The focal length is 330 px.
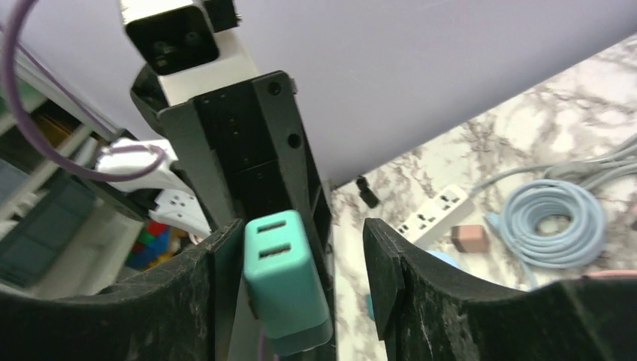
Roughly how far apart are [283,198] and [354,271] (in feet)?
1.407

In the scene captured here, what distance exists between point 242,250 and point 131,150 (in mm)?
358

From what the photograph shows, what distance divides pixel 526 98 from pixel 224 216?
0.649 m

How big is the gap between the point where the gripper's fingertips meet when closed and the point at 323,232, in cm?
4.7

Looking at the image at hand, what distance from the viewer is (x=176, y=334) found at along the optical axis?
2.89 inches

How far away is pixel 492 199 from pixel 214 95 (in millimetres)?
486

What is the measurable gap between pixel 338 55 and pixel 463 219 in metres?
0.379

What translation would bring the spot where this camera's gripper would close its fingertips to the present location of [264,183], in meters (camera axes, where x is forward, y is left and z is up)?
(0.060, 0.030, 0.018)

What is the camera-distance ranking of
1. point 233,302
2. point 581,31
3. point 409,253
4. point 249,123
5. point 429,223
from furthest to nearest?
point 581,31 → point 429,223 → point 249,123 → point 233,302 → point 409,253

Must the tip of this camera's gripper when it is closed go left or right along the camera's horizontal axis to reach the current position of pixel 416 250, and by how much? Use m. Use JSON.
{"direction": "right", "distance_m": 0.036}

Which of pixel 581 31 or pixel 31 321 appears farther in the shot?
pixel 581 31

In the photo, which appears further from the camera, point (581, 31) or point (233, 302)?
point (581, 31)

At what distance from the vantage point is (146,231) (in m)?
2.290

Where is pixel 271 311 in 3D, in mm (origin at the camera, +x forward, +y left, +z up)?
(120, 18, -48)

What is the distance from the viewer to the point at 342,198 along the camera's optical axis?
76.3 centimetres

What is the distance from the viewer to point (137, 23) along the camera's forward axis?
158 millimetres

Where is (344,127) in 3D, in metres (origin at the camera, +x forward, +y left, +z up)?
(0.735, -0.053, 0.124)

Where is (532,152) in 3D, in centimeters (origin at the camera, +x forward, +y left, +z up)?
(53.4, -35.1, 5.0)

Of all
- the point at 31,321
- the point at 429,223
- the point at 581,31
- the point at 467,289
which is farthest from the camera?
the point at 581,31

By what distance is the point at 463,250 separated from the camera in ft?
1.614

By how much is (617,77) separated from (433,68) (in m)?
0.291

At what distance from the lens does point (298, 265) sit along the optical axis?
11.3 cm

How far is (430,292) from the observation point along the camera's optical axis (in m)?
0.067

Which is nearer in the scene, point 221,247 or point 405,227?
point 221,247

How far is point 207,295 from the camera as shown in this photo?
0.094m

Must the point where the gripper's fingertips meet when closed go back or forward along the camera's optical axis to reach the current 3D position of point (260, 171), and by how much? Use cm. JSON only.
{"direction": "forward", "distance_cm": 5.7}

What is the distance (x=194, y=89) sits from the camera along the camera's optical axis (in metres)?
0.190
